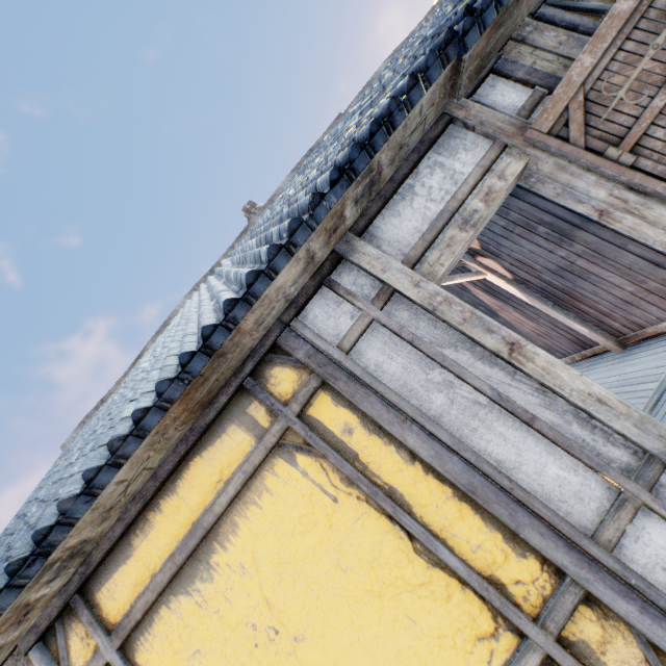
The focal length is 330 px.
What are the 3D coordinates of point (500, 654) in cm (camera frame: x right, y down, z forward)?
(87, 168, 174)

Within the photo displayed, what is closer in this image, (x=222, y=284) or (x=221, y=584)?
(x=221, y=584)

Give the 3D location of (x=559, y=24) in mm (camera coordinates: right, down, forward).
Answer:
(1756, -2394, 2584)

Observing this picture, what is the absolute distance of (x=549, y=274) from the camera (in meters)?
4.40

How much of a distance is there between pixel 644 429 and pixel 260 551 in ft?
7.61

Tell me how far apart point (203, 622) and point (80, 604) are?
0.85 meters

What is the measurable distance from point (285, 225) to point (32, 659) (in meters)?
3.17

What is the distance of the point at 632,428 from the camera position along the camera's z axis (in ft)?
5.98

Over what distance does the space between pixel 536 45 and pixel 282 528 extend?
398 cm

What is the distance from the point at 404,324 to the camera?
2.26m

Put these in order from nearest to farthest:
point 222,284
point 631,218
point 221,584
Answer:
point 221,584, point 631,218, point 222,284

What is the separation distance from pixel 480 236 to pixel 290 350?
3667mm

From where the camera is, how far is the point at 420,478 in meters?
2.01

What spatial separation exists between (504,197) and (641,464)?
1895 mm

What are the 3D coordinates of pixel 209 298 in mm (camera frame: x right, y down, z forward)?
(-1203, -340, 3248)

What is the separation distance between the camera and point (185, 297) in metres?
5.96

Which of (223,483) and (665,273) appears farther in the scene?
(665,273)

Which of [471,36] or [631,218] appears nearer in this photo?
[471,36]

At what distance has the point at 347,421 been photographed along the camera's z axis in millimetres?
2172

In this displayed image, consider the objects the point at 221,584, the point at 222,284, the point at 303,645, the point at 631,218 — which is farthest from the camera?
the point at 222,284

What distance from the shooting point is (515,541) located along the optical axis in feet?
6.07

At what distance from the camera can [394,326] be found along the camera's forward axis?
2.23m

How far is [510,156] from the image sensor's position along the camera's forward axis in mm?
2396
